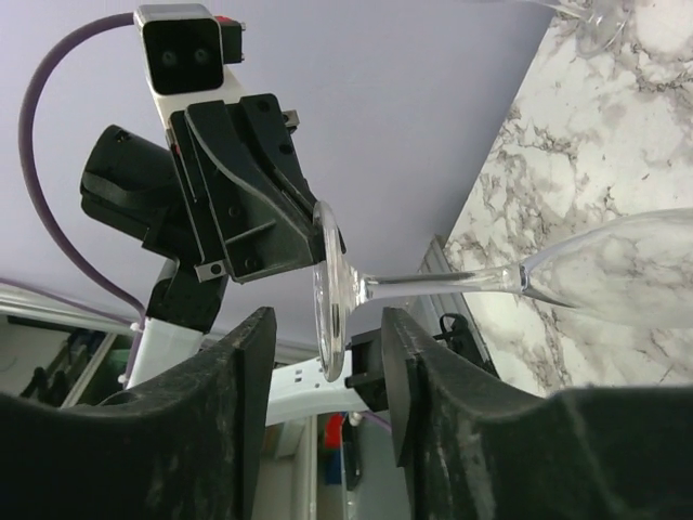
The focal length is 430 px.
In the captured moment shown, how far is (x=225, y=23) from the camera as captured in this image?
0.241 metres

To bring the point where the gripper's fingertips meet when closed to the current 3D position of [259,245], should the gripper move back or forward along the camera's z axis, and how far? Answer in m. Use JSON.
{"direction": "forward", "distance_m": 0.079}

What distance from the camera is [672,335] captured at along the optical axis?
0.281 m

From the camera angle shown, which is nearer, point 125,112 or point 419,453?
point 419,453

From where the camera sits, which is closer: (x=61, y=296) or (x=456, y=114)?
(x=456, y=114)

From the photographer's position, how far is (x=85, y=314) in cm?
70.0

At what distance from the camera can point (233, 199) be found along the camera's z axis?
9.16 inches

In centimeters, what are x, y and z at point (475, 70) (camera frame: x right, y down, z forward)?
(17.3, -26.0, 57.6)

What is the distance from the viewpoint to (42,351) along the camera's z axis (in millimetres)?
2124

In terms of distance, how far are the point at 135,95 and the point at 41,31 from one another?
0.390 feet

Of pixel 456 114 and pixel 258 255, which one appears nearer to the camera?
pixel 258 255

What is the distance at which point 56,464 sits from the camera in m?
0.039

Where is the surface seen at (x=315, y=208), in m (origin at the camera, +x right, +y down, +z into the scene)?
(-0.015, -0.024, 0.190)

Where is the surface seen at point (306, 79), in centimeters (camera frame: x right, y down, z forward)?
(-5.6, -24.8, 57.7)

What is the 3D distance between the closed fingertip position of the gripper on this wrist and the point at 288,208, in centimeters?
6.5

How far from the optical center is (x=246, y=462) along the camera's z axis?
0.323 ft

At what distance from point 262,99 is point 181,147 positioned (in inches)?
2.10

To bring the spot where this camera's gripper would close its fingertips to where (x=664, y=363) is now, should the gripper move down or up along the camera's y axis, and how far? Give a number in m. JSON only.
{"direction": "down", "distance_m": 0.050}

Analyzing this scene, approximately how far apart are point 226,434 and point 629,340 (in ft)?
1.075

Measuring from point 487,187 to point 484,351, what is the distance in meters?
0.223

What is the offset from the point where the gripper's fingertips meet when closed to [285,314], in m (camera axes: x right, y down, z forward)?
(-0.110, 0.079, 0.640)

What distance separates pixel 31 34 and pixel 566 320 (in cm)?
67.8

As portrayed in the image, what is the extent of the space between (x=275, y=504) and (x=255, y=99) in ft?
8.787

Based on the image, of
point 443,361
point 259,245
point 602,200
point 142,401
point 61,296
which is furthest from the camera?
point 61,296

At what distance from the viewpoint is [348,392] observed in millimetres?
455

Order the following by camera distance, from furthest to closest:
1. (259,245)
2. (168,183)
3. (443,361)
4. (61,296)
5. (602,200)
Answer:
(61,296), (602,200), (168,183), (259,245), (443,361)

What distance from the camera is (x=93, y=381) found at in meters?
2.103
